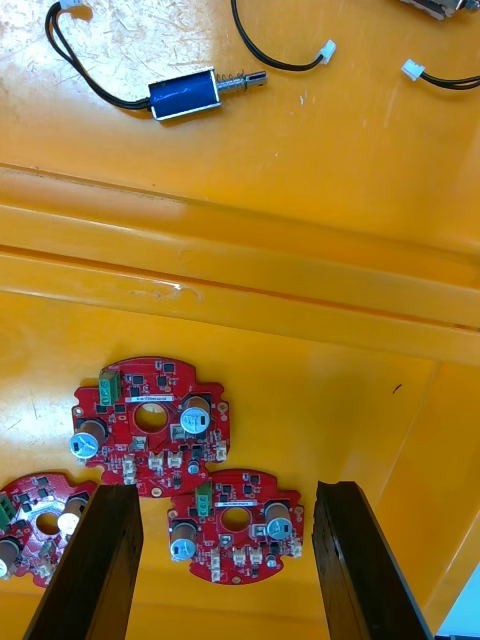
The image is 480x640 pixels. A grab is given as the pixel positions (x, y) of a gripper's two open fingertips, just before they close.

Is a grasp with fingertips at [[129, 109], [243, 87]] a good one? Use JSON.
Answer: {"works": false, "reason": "too_narrow"}

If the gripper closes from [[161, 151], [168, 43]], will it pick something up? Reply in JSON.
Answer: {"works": true}

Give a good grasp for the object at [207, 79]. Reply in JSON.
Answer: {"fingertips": [[173, 50], [183, 146]]}

